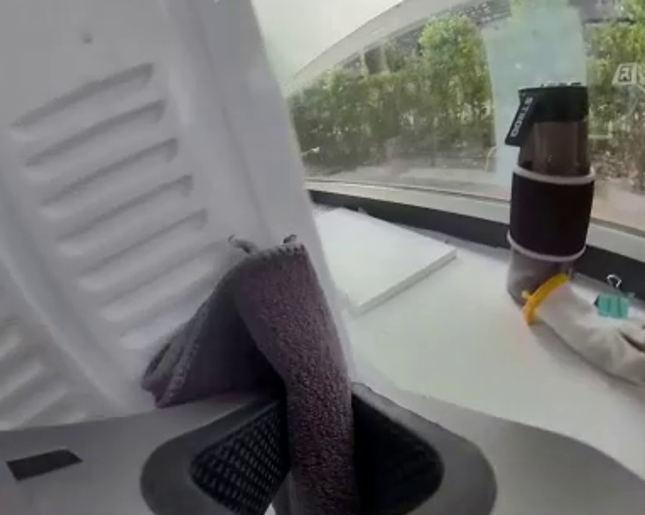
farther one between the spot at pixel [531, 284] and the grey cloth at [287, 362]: the spot at pixel [531, 284]
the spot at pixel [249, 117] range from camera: 91 millimeters
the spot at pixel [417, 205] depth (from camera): 505 millimeters
